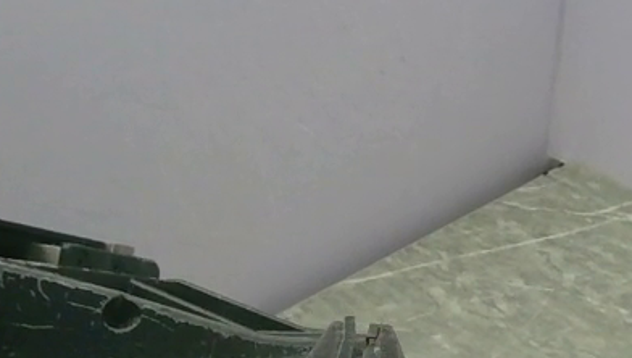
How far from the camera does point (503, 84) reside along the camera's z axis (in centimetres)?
82.7

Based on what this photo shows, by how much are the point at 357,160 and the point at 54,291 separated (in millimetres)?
598

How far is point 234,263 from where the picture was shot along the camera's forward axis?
0.706 meters

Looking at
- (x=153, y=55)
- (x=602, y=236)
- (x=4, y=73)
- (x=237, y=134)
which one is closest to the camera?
(x=4, y=73)

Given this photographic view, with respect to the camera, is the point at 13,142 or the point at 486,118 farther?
the point at 486,118

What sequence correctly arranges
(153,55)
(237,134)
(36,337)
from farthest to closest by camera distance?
(237,134) → (153,55) → (36,337)

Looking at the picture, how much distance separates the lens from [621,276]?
0.699 meters

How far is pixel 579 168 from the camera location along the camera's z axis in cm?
88.4

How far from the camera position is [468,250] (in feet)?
2.523

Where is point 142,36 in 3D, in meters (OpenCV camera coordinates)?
(-0.133, -0.110, 0.577)

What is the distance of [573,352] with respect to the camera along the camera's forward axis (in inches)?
24.32

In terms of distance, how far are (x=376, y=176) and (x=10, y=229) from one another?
0.595 m

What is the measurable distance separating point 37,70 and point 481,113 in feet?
1.598

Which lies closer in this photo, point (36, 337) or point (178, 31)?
point (36, 337)

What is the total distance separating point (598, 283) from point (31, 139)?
1.780 ft

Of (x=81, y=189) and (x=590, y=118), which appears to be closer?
(x=81, y=189)

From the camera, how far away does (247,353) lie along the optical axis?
18.1 cm

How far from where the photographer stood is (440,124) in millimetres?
792

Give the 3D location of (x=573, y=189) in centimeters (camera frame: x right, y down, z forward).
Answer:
(31.9, 1.2, 84.3)

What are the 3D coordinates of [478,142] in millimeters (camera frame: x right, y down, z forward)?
(196, -43, 838)

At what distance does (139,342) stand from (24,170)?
1.443 ft

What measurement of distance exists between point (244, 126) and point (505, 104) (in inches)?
13.74

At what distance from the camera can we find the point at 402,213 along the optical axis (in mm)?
812
